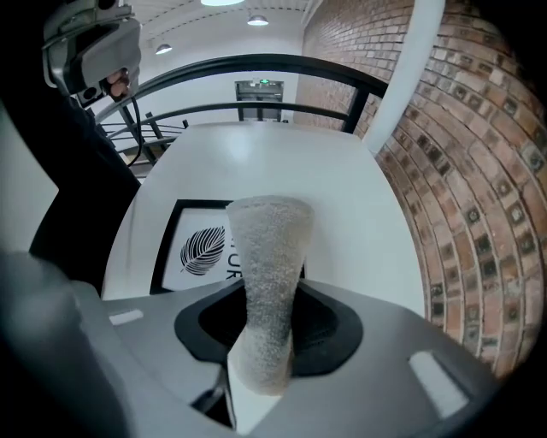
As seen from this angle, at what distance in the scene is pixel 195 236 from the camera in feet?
0.562

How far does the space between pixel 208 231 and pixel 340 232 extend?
0.203 metres

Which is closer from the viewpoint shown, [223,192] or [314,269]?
[314,269]

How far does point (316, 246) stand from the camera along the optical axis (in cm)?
17.7

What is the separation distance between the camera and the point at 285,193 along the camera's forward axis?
21.9 centimetres

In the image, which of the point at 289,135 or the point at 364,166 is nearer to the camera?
the point at 364,166

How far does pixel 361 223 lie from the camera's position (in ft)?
0.657

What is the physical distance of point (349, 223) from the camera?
19.9 centimetres

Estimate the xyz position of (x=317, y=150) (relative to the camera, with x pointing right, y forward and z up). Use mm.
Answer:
(110, 296, 165)

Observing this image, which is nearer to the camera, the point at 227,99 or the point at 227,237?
the point at 227,237

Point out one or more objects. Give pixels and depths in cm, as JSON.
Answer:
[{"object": "grey fuzzy cloth", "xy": [264, 274], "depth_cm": 8.5}]

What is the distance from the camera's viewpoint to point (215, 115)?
3.289m

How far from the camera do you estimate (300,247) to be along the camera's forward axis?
9.6 centimetres

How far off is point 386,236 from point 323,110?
2.210 ft

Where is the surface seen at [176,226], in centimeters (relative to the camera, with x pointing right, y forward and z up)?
(-15.5, 17.7, -1.6)

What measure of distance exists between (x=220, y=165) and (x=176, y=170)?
0.106 m

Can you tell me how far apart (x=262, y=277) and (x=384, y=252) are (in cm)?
21.6

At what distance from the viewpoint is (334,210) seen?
0.210m
